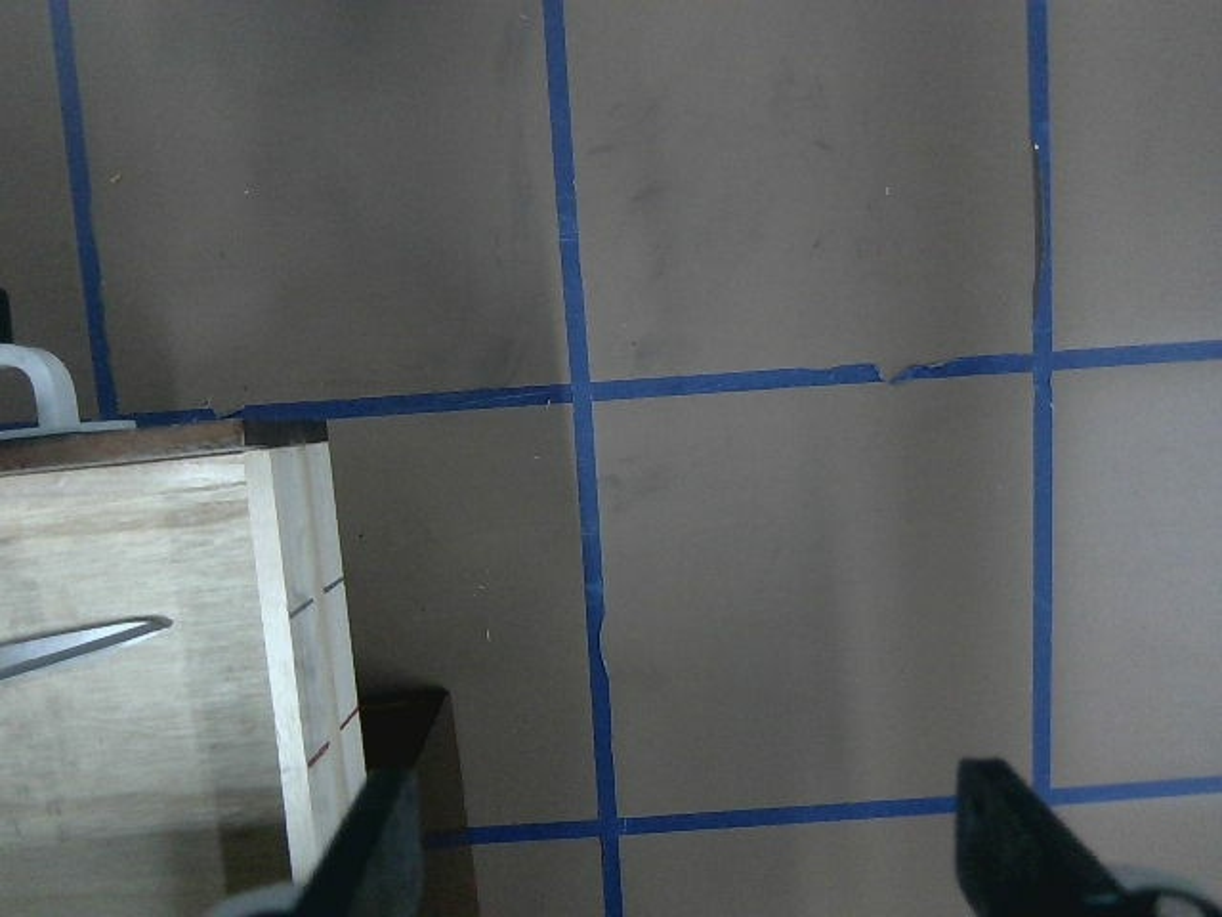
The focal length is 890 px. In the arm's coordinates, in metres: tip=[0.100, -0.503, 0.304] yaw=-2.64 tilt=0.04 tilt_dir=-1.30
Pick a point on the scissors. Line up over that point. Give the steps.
Scissors: at (27, 654)
Where the gripper would land: (637, 533)
Gap right in the image: about -0.247 m
Gap up in the image: about -0.026 m
Image right, in the arm's axes = (cos(yaw), sin(yaw)) = (cos(-2.64), sin(-2.64)) = (-0.877, -0.481)
Image up, in the arm's axes = (-sin(yaw), cos(yaw)) = (0.481, -0.877)
Move = gap right * image right + gap up * image up = -0.247 * (-0.877, -0.481) + (-0.026) * (0.481, -0.877) = (0.204, 0.142) m
New position = tip + move = (0.100, -0.503) + (0.204, 0.142) = (0.304, -0.361) m
Length of the move = sqrt(0.204^2 + 0.142^2) = 0.249 m
Lined up before moving (within 0.02 m)? 0.249 >= 0.02, so no
